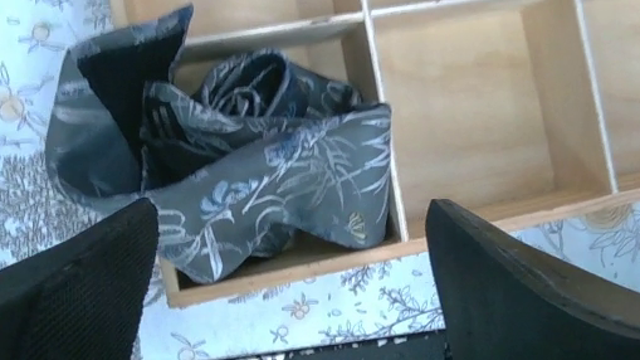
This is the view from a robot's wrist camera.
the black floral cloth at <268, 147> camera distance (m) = 0.21
